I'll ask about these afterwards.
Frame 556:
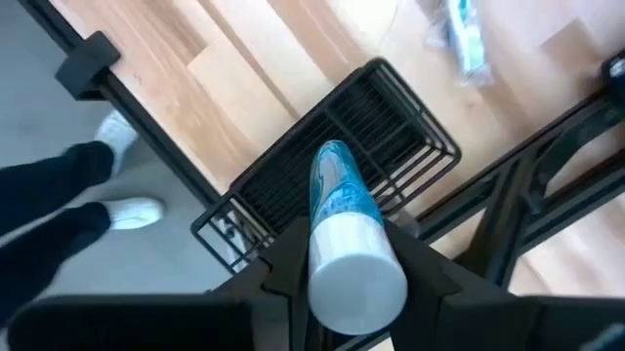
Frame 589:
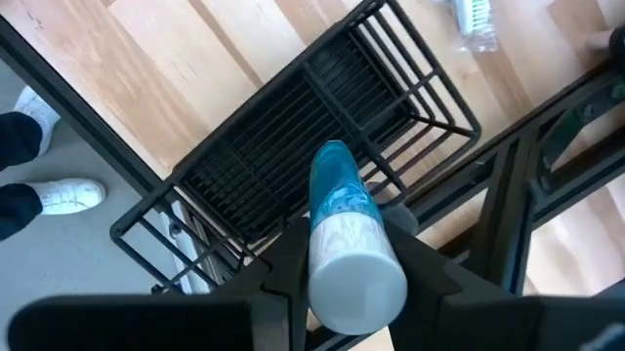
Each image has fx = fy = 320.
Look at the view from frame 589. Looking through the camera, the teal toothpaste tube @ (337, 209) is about 0.088m away.
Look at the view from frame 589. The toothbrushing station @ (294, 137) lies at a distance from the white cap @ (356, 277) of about 0.154m.
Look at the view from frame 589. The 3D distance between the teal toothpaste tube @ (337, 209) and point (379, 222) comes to 0.012m.
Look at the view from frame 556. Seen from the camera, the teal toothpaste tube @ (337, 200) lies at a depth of 0.092m.
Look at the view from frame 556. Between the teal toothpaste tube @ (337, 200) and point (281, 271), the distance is 0.031m.
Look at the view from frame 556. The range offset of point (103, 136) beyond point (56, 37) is 0.813m.
